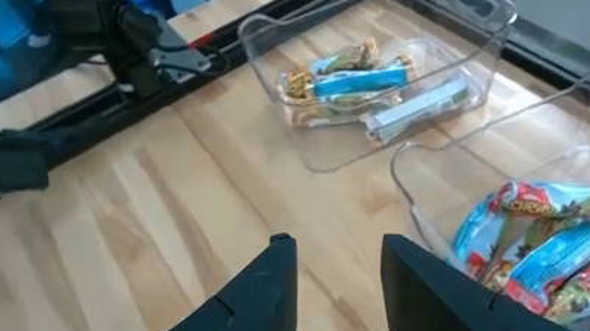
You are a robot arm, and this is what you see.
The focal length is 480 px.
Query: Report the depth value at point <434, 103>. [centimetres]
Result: Estimated at 50.8 cm.
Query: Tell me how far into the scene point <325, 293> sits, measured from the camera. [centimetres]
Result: Approximately 41.6 cm.
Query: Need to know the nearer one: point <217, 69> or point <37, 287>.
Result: Looks like point <37, 287>.
